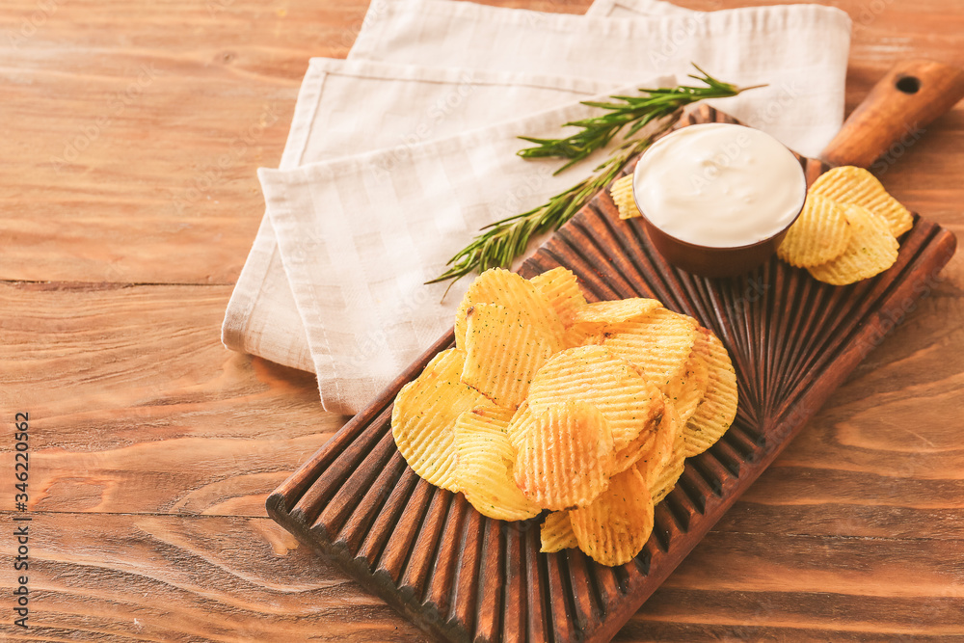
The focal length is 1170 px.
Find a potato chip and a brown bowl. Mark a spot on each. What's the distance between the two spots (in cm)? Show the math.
Potato chip: at (599, 389), depth: about 47.7 cm
Brown bowl: at (713, 254), depth: about 50.9 cm
Gap across the image: about 7.8 cm
Depth gap = 50.9 - 47.7 = 3.2 cm
Total distance = sqrt(gap across the image^2 + depth gap^2) = sqrt(7.8^2 + 3.2^2) = 8.4 cm
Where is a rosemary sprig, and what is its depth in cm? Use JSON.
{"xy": [578, 148], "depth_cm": 61.3}
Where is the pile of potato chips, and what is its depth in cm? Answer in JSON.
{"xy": [565, 410], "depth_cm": 46.8}
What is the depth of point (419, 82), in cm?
65.0
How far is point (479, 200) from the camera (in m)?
0.606
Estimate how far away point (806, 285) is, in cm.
54.3
